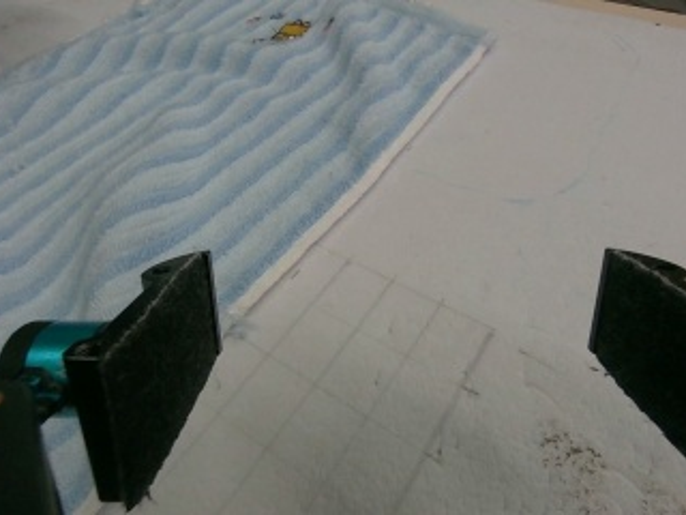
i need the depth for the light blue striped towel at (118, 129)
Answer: About 25.0 centimetres from the camera.
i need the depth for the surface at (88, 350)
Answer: About 6.6 centimetres from the camera.
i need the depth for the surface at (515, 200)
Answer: About 19.4 centimetres from the camera.
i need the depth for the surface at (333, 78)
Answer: About 26.8 centimetres from the camera.
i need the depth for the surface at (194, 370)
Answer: About 9.1 centimetres from the camera.
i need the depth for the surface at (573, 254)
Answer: About 17.4 centimetres from the camera.
